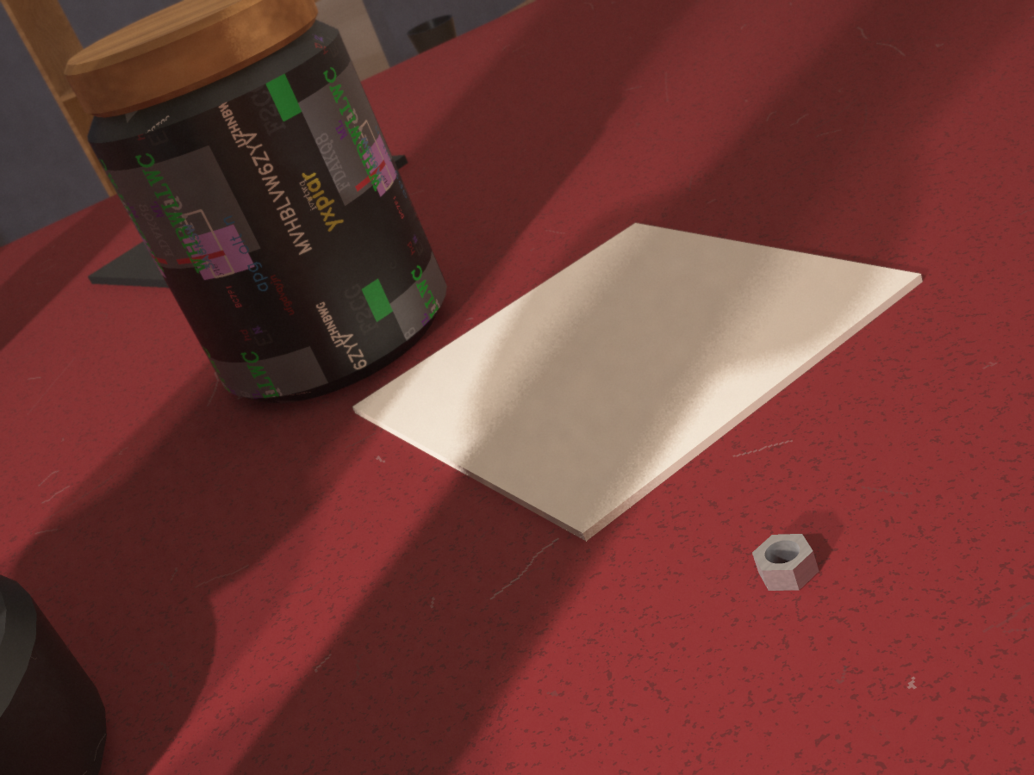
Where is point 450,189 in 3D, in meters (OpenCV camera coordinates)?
(-0.027, -0.079, 0.470)

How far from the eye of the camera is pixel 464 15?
408.6cm

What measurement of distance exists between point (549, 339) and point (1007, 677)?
0.168 meters

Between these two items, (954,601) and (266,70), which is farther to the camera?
(266,70)

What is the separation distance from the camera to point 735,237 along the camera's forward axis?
340 millimetres

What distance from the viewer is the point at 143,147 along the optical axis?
307 mm

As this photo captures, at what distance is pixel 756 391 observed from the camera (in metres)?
0.263

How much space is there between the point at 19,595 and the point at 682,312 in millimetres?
171

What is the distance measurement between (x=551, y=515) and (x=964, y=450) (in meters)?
0.084

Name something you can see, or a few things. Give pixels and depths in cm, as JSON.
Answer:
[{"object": "nut", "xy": [789, 554], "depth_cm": 21.4}, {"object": "tile", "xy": [627, 367], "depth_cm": 29.3}]

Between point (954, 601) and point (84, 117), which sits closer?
point (954, 601)

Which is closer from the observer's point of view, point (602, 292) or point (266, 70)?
point (266, 70)

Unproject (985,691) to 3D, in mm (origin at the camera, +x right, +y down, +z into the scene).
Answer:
(70, 45, 176)

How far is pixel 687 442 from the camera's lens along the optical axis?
0.839 feet

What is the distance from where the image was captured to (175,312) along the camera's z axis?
0.460 m

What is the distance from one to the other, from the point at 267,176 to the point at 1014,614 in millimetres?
212

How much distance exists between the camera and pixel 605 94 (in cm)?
50.7

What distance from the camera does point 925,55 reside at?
1.348 feet
